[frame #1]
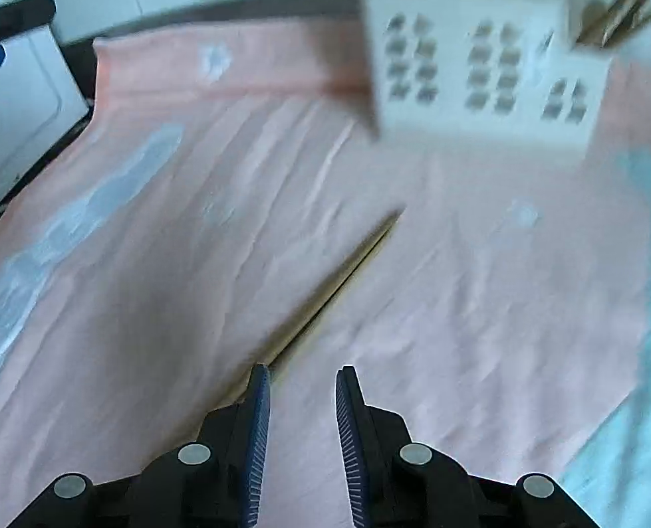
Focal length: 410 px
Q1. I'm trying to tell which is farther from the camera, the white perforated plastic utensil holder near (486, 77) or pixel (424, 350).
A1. the white perforated plastic utensil holder near (486, 77)

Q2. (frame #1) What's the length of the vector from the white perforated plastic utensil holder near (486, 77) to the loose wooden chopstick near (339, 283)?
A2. 18.6 cm

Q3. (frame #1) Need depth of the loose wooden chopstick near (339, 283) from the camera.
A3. 24.9 cm

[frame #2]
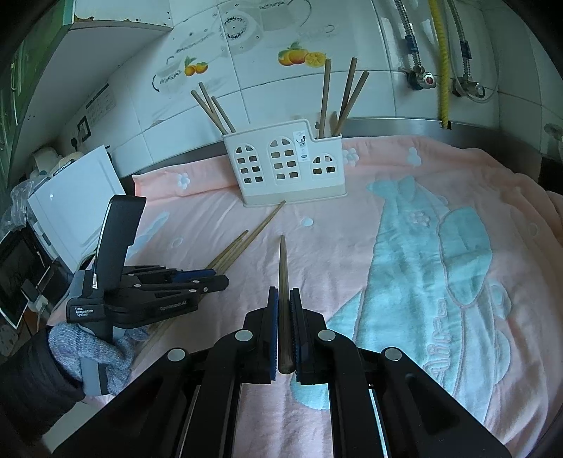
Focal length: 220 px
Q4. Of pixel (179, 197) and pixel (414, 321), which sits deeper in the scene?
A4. pixel (179, 197)

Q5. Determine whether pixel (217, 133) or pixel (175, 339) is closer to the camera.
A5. pixel (175, 339)

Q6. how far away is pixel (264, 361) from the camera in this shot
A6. 6.6 cm

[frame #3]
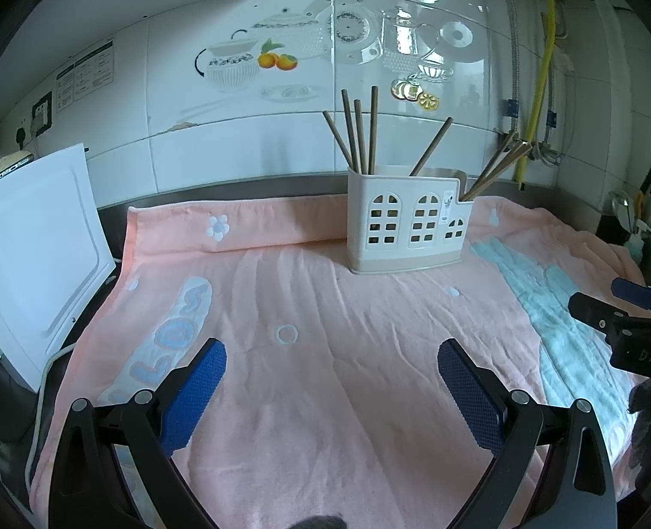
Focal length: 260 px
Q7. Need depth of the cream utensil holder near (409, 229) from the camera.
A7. 34.9 cm

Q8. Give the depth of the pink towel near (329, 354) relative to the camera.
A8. 25.3 cm

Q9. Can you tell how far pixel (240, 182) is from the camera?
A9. 41.5 cm

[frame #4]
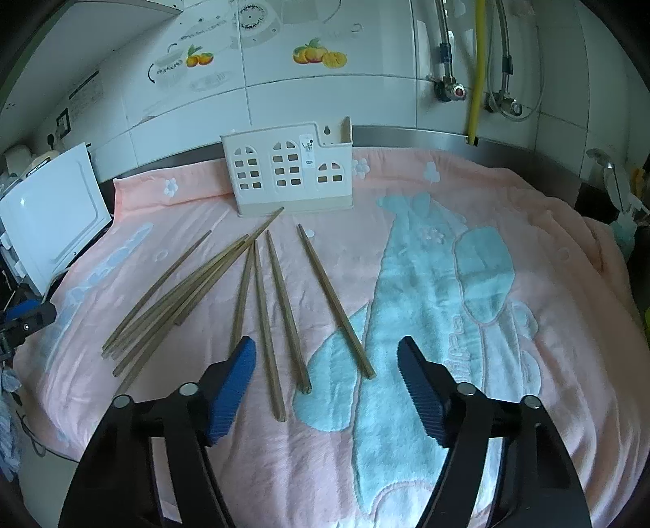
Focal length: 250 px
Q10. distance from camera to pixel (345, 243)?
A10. 31.2 cm

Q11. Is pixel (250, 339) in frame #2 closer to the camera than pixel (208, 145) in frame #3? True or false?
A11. true

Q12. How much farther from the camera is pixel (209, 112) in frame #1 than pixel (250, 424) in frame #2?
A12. 31.0 cm

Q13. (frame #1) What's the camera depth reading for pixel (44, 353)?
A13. 24.3 cm

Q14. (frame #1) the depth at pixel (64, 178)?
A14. 40.2 cm

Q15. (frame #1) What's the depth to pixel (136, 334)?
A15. 24.6 cm

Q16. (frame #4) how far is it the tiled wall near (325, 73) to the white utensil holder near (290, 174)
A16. 23.6 cm

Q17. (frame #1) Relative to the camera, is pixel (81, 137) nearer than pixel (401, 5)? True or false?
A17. false

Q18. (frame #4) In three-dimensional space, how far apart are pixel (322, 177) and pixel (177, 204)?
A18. 35.3 cm

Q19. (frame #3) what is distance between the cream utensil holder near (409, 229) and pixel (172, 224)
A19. 37.8 cm

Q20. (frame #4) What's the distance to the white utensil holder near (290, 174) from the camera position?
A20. 34.5 cm

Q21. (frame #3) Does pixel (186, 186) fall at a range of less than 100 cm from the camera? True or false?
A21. true

